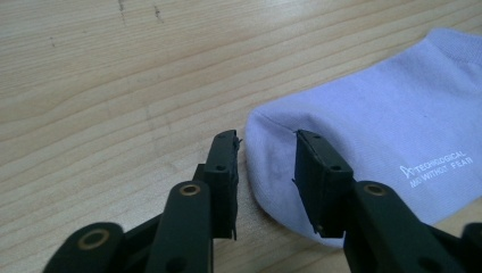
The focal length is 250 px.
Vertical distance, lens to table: 116 millimetres
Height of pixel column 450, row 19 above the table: 0 millimetres
